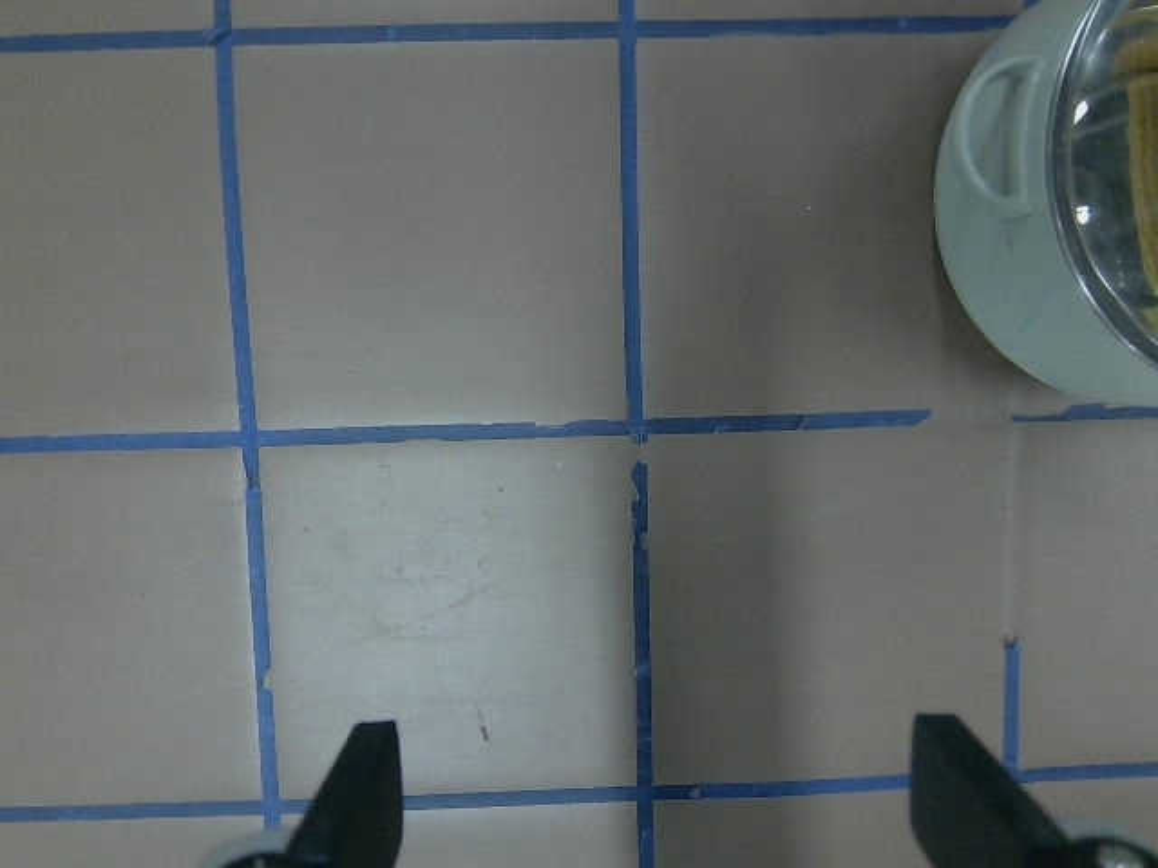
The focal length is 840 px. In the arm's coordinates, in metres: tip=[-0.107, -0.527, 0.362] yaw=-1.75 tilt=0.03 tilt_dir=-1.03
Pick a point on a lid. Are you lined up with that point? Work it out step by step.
Lid: at (1108, 107)
Where the gripper would land: (590, 479)
Error right in the picture: about 0.232 m
Error up in the picture: about 0.185 m
Picture right, in the arm's axes = (cos(yaw), sin(yaw)) = (cos(-1.75), sin(-1.75)) = (-0.178, -0.984)
Picture up, in the arm's axes = (-sin(yaw), cos(yaw)) = (0.984, -0.178)
Move = error right * picture right + error up * picture up = 0.232 * (-0.178, -0.984) + 0.185 * (0.984, -0.178) = (0.141, -0.261) m
New position = tip + move = (-0.107, -0.527) + (0.141, -0.261) = (0.034, -0.788) m
Length of the move = sqrt(0.141^2 + (-0.261)^2) = 0.297 m
Lined up (within 0.02 m)? 0.297 >= 0.02, so no
